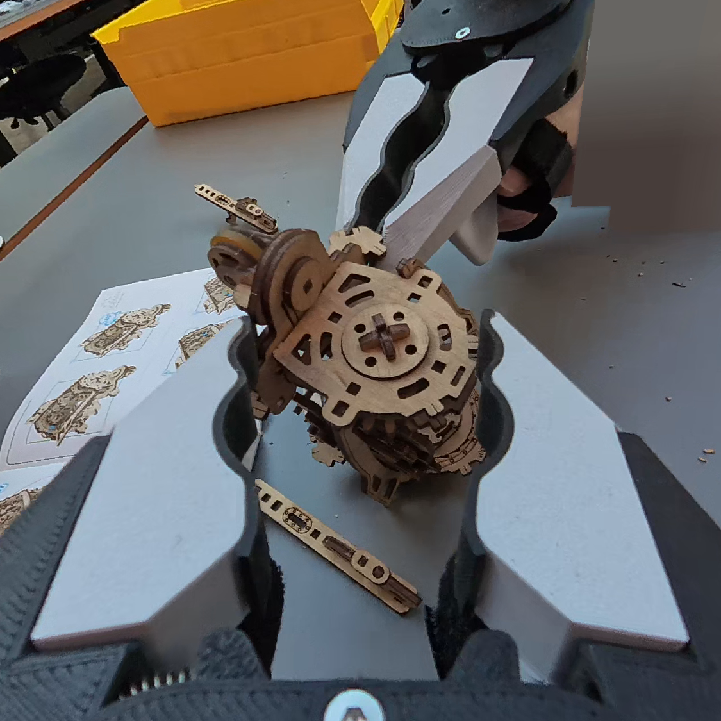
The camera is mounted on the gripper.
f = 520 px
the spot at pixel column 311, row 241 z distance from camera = 14 centimetres.
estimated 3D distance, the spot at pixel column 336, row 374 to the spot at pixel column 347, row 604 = 9 centimetres.
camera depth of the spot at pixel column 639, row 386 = 21 centimetres.
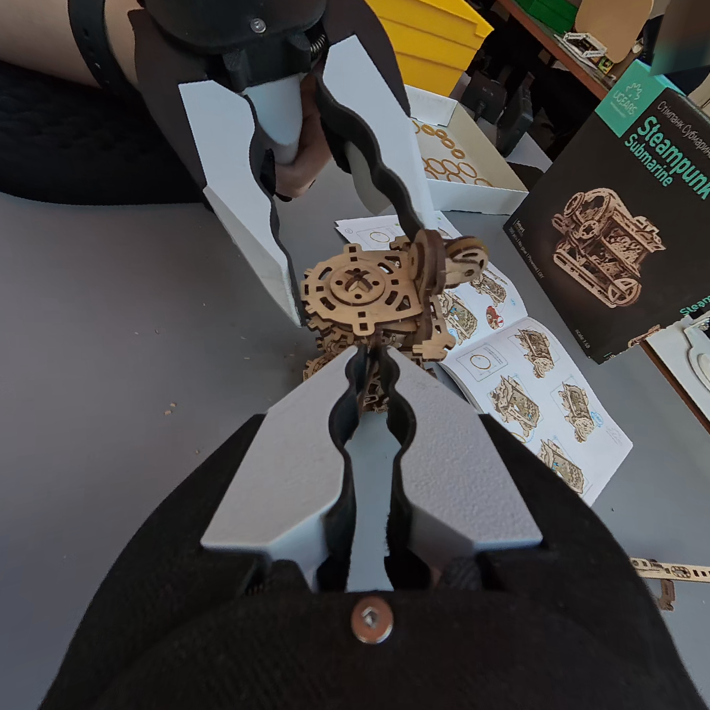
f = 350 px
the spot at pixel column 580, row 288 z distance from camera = 34 centimetres.
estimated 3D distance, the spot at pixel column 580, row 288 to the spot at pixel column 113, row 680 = 41 centimetres.
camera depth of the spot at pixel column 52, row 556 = 14 centimetres.
